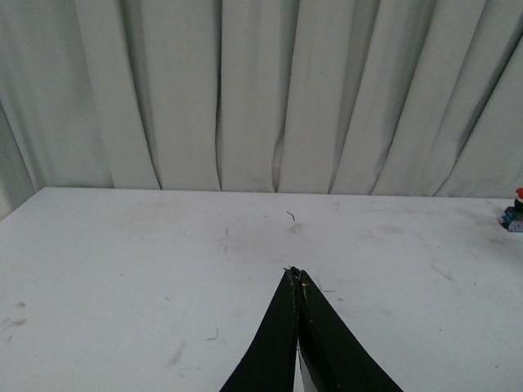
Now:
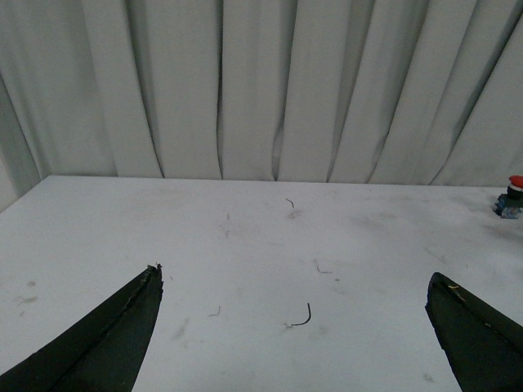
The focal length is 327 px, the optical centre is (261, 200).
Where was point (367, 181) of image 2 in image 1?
[369, 193]
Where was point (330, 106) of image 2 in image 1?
[332, 117]
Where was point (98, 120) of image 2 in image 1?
[94, 131]
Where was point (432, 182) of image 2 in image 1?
[436, 194]
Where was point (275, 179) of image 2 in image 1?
[276, 190]
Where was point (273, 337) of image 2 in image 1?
hidden
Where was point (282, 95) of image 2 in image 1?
[282, 106]
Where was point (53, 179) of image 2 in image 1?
[47, 191]
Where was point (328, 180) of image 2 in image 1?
[329, 192]
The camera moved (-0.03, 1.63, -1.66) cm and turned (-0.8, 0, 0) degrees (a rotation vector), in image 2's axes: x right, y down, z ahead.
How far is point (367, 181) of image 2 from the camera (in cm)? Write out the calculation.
Same point in image 1: (369, 193)
Lens distortion: small
With the camera's turn undone = (369, 193) rotated by (0.8, 0, 0) degrees = (369, 188)
Parallax in y = 188 − 181 = 7 px, too small to triangulate
Depth by eye ≈ 70.2 cm
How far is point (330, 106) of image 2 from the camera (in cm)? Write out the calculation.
Same point in image 1: (332, 117)
Lens distortion: small
With the camera's turn undone = (332, 117) rotated by (0.8, 0, 0) degrees = (332, 112)
Parallax in y = 112 − 106 = 6 px, too small to triangulate
Depth by eye ≈ 58.3 cm
